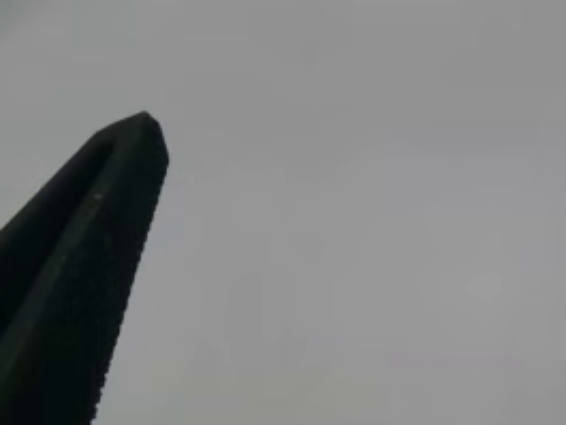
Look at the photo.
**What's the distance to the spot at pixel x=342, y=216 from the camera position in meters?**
0.298 meters

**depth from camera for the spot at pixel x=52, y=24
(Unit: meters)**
0.419 meters

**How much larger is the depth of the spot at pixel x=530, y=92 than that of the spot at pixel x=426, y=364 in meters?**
0.096 meters

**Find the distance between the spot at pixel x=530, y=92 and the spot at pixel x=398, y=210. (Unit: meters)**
0.109 meters

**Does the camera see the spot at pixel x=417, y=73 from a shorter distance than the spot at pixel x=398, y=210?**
No

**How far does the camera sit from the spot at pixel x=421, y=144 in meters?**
0.324 meters

